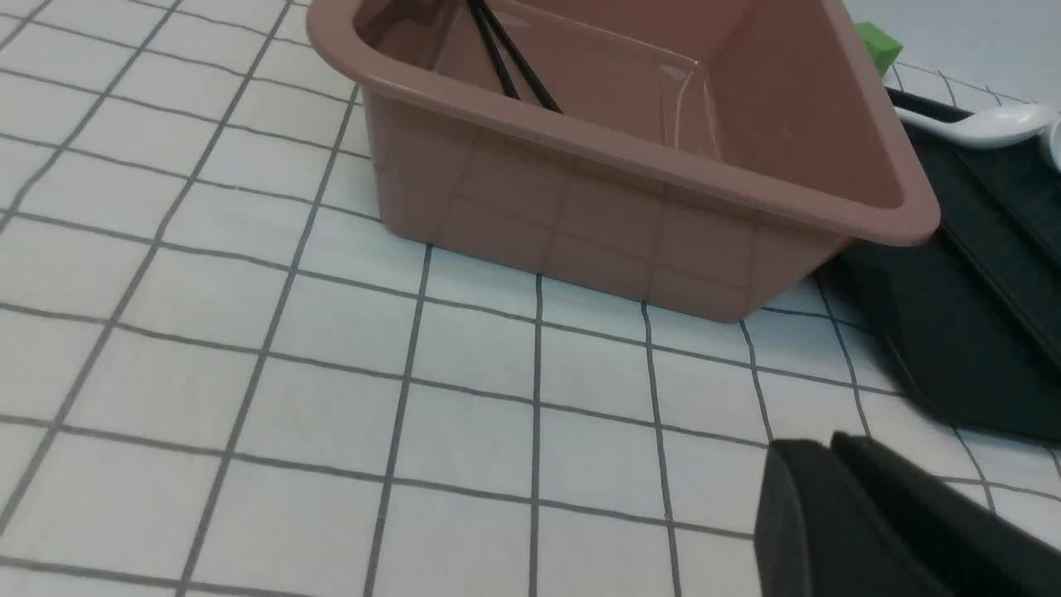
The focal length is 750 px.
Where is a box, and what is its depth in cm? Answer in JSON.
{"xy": [580, 225], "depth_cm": 27.6}
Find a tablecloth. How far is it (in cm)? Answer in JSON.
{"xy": [249, 373], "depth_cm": 24.2}
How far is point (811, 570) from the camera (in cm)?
8.6
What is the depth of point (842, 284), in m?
0.363
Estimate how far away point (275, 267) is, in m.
0.275
